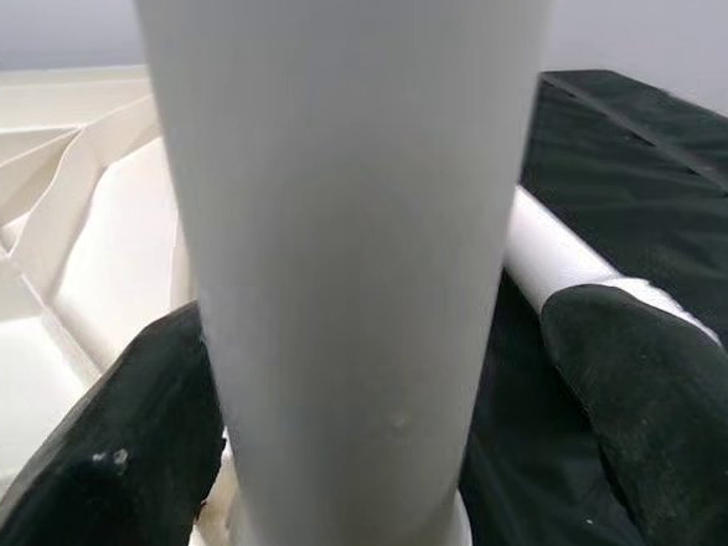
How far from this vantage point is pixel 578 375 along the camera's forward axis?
83 mm

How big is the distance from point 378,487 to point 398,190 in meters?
0.040

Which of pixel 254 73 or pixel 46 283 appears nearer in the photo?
pixel 254 73

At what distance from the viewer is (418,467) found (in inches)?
2.65

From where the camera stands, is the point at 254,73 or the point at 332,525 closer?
the point at 254,73

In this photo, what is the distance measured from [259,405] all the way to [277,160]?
32mm

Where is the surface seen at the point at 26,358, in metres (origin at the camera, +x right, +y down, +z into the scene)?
(-0.153, 0.038, 0.226)

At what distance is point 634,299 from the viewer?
8.2cm

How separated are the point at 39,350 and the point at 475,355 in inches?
9.22

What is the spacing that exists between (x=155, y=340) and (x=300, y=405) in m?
0.026

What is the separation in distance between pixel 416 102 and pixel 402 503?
5.4 centimetres

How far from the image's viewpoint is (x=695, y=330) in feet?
0.239

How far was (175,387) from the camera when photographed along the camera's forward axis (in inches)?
2.60

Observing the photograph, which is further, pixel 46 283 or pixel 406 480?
pixel 46 283

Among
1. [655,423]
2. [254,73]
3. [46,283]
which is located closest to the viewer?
[254,73]

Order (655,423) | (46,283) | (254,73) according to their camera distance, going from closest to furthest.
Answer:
(254,73) → (655,423) → (46,283)

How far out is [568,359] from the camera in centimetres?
8.8

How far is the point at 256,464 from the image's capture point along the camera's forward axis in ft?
0.228

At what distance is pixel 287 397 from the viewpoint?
6.1 centimetres

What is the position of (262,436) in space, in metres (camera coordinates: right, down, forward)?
(-0.013, 0.021, 0.066)

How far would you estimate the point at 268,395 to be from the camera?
2.42 inches

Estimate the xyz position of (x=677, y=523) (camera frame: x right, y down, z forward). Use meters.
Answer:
(0.039, 0.031, 0.063)

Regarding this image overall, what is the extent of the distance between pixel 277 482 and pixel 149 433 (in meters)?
0.019
